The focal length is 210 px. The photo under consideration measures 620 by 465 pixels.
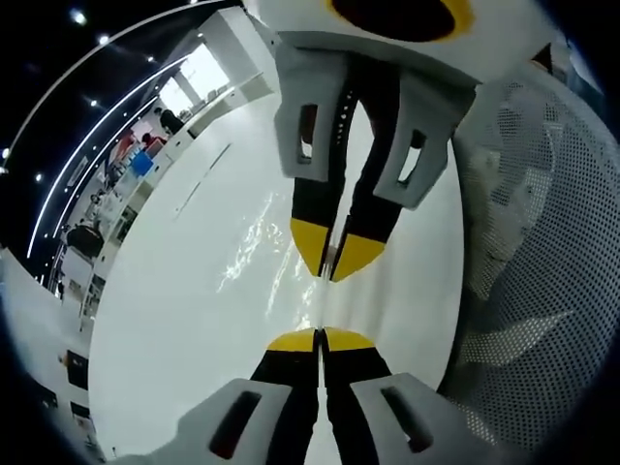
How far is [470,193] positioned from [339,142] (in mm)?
186

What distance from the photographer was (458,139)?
215 mm

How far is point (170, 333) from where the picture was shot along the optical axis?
0.793 ft

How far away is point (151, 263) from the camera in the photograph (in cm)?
38.7

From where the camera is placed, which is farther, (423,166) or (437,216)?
(437,216)

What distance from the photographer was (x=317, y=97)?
7.4 cm

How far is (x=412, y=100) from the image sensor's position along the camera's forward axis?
0.200 ft

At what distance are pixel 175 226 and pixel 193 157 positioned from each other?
46.8 centimetres

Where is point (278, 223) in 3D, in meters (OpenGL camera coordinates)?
(-0.049, 0.014, -0.270)

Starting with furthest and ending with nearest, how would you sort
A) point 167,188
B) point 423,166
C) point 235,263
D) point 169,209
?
point 167,188, point 169,209, point 235,263, point 423,166

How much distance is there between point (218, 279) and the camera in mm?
260

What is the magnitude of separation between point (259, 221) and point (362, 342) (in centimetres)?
23.8

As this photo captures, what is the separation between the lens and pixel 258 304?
214 millimetres

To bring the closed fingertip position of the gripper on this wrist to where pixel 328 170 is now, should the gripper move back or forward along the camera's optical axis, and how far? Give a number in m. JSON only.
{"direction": "back", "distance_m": 0.028}

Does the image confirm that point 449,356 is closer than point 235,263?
Yes

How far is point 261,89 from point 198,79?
253.3 centimetres

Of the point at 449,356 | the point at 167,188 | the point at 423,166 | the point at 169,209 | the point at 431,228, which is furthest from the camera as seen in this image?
the point at 167,188

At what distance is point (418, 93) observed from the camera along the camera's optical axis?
0.058 metres

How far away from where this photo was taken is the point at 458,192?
18.8 cm

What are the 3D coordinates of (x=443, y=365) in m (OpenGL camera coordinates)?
(0.102, -0.105, -0.114)

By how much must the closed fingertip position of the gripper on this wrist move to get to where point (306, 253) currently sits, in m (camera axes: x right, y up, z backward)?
(-0.003, 0.038, -0.004)

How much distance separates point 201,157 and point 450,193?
0.775 meters

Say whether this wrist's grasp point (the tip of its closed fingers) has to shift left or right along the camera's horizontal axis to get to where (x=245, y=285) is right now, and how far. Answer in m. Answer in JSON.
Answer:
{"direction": "left", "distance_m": 0.082}

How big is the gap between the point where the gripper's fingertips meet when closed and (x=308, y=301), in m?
0.072

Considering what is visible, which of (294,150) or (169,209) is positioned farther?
(169,209)

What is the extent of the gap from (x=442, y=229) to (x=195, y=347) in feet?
1.086

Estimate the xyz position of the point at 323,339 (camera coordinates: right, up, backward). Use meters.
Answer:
(0.004, -0.056, -0.098)
